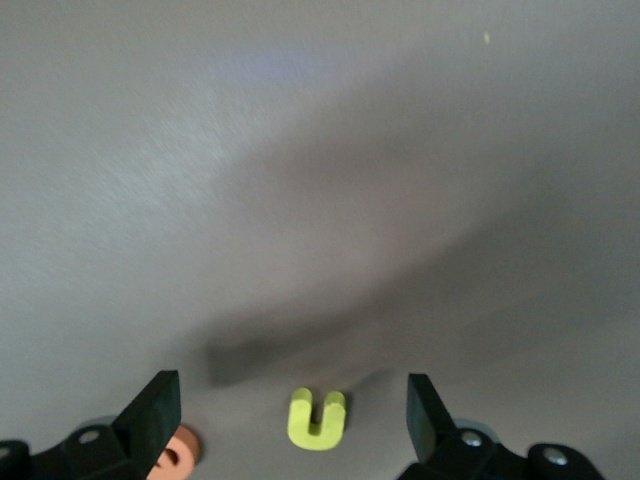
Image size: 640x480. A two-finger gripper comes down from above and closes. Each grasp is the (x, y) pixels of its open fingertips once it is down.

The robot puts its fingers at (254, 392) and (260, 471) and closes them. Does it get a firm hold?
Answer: No

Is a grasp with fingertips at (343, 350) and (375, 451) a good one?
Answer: No

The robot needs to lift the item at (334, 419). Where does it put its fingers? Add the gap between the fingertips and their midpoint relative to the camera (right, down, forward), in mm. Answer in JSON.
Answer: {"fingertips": [[263, 412], [368, 419]], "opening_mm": 46, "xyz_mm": [-3, 75, 166]}

